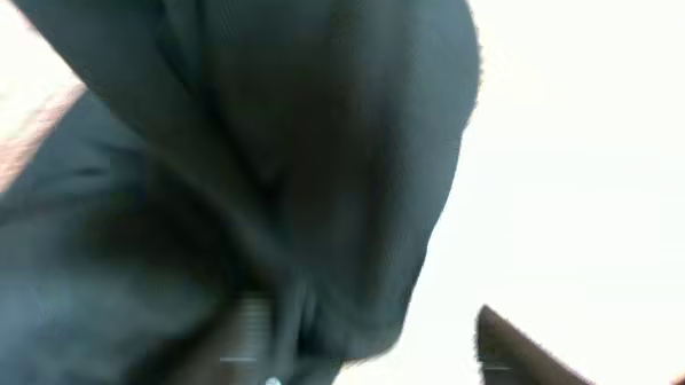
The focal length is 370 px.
How far does the fabric at x=235, y=179 sit to either side of the jaws? Use cm. Reply in plain English.
=> About 6.3 cm to the left, I think.
how far do I still have to push forward to be even with the fabric at x=235, y=179
Use cm. Reply in plain English.
=> Roughly 9.0 cm.
